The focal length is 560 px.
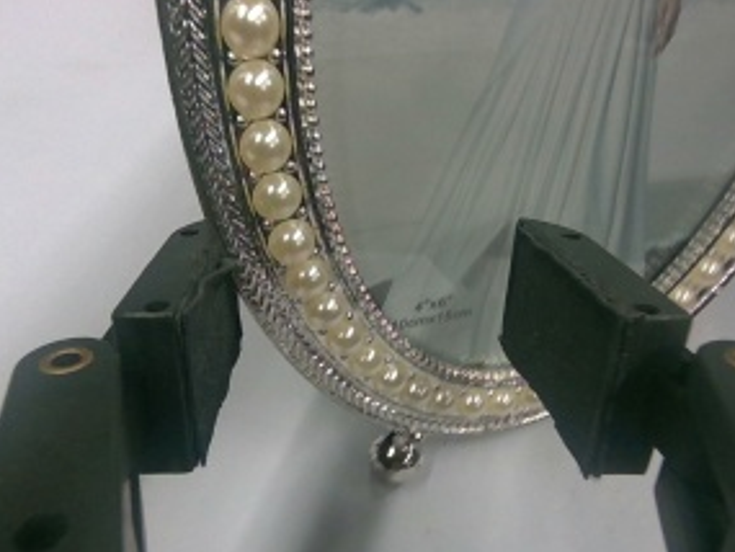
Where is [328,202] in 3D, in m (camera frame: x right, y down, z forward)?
(-0.006, -0.011, 0.086)

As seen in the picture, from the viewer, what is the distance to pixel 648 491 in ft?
0.467

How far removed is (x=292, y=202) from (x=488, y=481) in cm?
9.2

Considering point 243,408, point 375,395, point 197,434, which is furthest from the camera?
point 243,408

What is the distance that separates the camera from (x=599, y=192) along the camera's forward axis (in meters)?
0.133

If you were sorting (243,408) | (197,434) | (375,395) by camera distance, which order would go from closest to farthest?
(197,434) → (375,395) → (243,408)

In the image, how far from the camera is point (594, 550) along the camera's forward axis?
13.2 centimetres

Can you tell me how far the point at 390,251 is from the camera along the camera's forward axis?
0.101 metres

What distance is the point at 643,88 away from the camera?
12.7 centimetres

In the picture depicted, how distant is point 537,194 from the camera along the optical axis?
11.9cm

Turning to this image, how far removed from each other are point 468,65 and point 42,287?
0.126m

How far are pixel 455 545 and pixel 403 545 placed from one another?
1.2 cm

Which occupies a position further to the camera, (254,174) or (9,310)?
(9,310)

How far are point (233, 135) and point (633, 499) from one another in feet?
0.426

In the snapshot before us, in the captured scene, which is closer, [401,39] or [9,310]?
[401,39]

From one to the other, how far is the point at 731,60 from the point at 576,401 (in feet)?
0.336

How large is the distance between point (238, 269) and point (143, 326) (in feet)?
0.065

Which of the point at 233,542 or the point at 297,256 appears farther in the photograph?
the point at 233,542

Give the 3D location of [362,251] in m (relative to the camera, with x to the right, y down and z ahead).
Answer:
(-0.001, -0.004, 0.098)

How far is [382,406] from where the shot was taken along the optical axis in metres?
0.104

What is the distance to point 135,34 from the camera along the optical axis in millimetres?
231

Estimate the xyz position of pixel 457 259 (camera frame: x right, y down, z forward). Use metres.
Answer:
(0.017, -0.003, 0.109)

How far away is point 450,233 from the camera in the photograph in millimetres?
107
